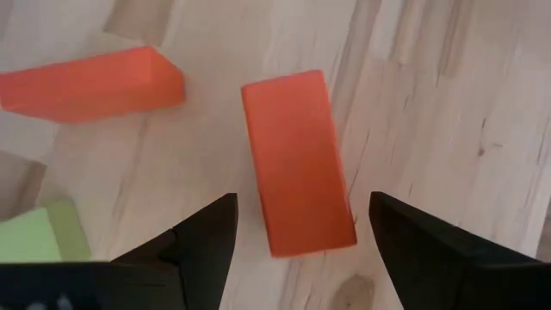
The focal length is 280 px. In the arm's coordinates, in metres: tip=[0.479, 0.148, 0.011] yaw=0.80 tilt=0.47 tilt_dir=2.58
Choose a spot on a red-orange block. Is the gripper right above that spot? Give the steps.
Red-orange block: at (102, 86)
Where the gripper would land: (308, 202)
Gap right in the image: about -0.077 m
Gap up in the image: about 0.044 m
Image right, in the arm's axes = (cos(yaw), sin(yaw)) = (cos(0.80), sin(0.80)) = (0.697, 0.717)
Image up, in the arm's axes = (-sin(yaw), cos(yaw)) = (-0.717, 0.697)
Move = gap right * image right + gap up * image up = -0.077 * (0.697, 0.717) + 0.044 * (-0.717, 0.697) = (-0.085, -0.025) m
Goal = tip + move = (0.479, 0.148) + (-0.085, -0.025) = (0.394, 0.123) m
Length of the move = sqrt((-0.085)^2 + (-0.025)^2) = 0.089 m
Lined up (within 0.02 m)? 0.089 >= 0.02, so no
